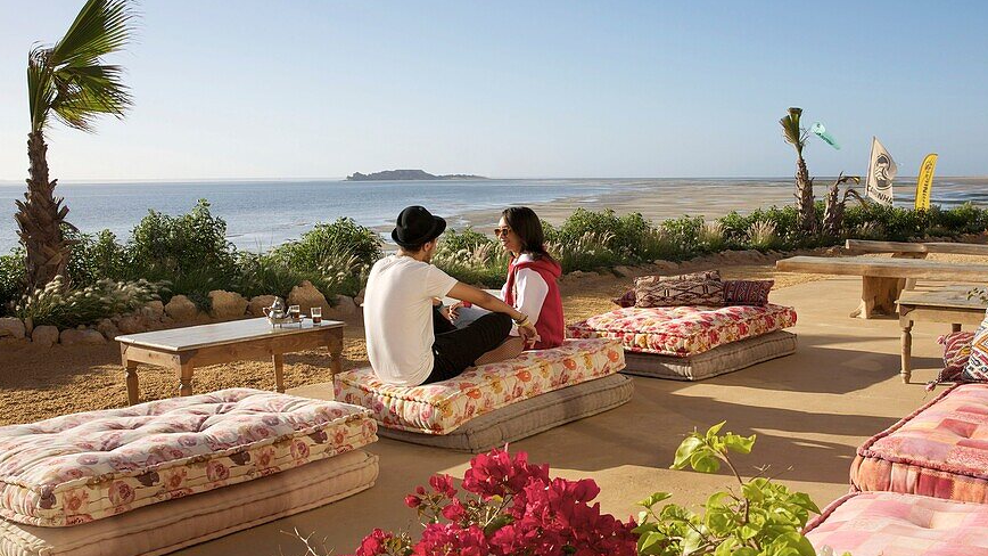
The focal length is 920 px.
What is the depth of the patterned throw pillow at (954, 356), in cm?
498.0
